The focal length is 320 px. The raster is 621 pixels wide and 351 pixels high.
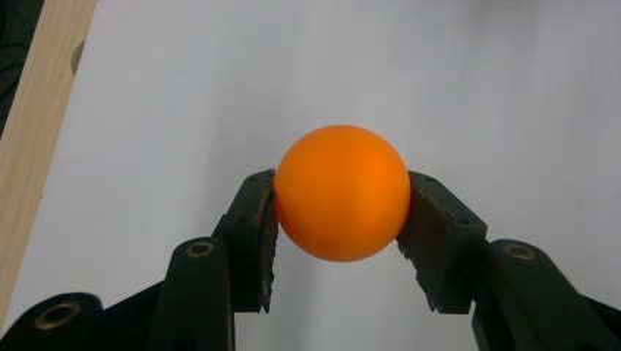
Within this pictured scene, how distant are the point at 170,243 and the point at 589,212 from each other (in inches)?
11.85

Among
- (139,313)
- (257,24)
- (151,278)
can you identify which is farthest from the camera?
(257,24)

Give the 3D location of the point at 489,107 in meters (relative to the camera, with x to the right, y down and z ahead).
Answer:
(0.130, -0.050, 0.229)

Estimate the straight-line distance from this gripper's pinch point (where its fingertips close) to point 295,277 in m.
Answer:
0.139

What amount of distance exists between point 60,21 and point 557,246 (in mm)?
503

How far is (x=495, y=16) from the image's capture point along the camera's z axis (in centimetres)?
24.0

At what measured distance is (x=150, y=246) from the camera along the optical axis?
0.259 meters

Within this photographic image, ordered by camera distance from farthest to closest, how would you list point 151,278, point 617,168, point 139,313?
point 151,278 → point 617,168 → point 139,313

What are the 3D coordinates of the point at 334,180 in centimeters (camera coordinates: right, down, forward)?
(0.6, 0.1, 7.3)

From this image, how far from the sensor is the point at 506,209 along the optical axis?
21.5 centimetres

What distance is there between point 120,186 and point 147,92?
0.087 m

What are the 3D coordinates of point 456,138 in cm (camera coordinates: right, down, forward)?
(10.6, -2.7, 23.0)

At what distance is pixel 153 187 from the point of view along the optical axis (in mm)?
268

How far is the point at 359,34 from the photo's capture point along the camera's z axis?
258mm

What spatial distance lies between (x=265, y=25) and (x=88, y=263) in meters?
0.254

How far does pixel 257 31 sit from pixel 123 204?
7.42 inches

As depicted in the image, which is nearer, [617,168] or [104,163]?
[617,168]

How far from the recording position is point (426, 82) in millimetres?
241

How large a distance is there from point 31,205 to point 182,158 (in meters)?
0.166

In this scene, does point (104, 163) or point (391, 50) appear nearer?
point (391, 50)

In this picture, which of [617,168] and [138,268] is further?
[138,268]

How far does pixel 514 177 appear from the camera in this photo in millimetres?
218

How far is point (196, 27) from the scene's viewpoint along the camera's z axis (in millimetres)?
290

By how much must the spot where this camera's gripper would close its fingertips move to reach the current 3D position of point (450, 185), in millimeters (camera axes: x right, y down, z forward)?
(89, -1, 111)

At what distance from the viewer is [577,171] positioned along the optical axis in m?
0.211

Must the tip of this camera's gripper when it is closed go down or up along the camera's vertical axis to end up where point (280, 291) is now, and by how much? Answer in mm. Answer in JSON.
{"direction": "down", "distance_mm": 78}

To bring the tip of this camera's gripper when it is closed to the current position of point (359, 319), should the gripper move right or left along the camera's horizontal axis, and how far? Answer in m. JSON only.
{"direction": "right", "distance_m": 0.024}
